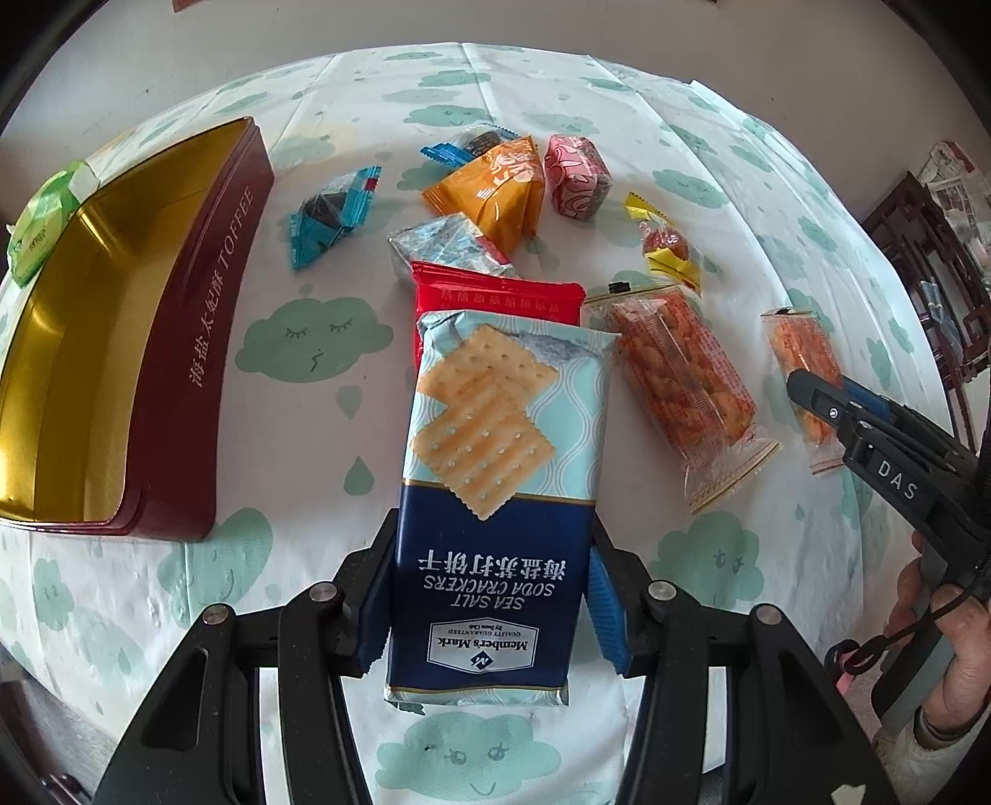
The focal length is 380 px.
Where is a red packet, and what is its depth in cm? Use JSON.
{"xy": [441, 289], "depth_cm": 11.4}
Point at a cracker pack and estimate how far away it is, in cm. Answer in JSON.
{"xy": [507, 420], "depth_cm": 9.4}
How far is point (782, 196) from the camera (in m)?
0.264
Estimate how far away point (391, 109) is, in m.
0.225
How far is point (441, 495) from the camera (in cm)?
9.0
